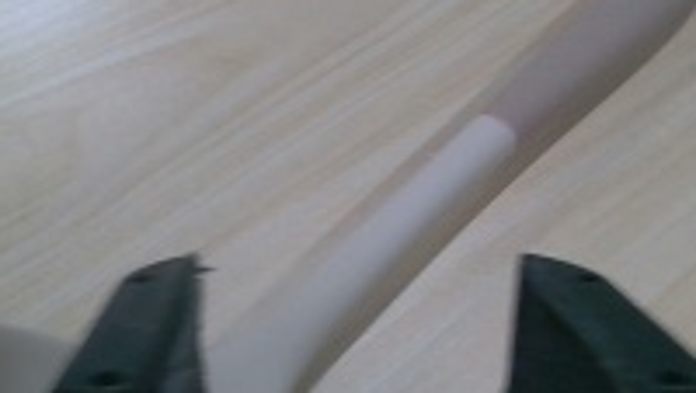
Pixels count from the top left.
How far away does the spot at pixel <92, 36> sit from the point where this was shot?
That's 9.3 inches.
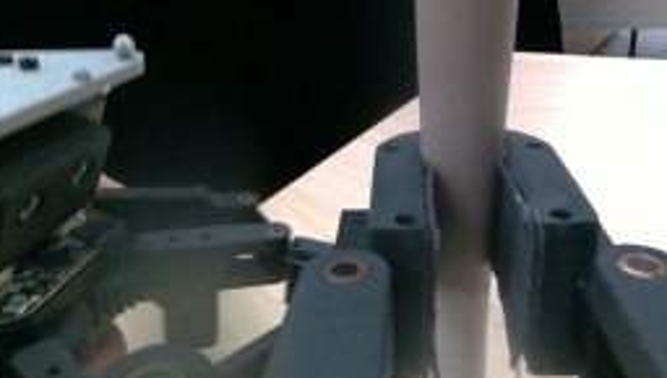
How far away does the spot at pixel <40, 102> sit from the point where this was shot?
That's 6.3 inches.
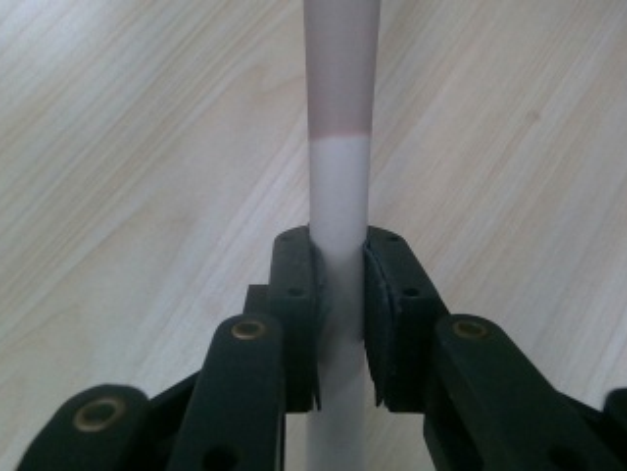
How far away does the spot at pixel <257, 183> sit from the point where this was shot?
That's 6.6 inches.
